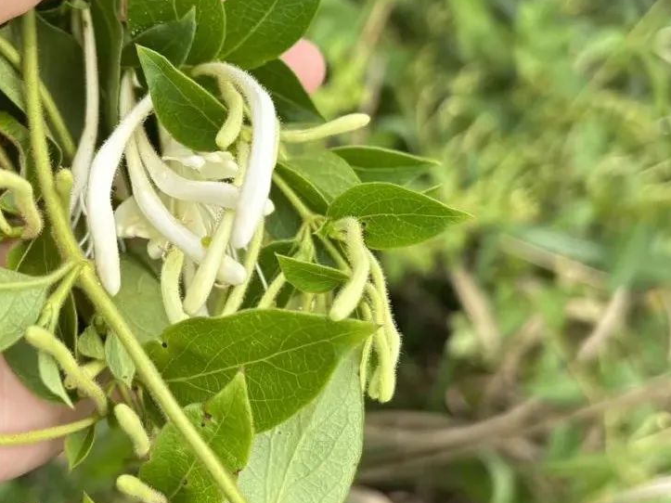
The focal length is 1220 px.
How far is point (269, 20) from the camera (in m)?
0.22
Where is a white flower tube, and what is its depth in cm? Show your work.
Location: (87, 121)
Edges: (73, 225), (89, 10)
Size in the image = sqrt((89 - 73)^2 + (225 - 10)^2) = 216 px
Physical size: about 3.8 cm
Distance from the camera = focal length * physical size / size in the image = 1220 * 3.8 / 216 = 21.5 cm
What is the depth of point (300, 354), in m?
0.18
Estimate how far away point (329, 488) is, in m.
0.20
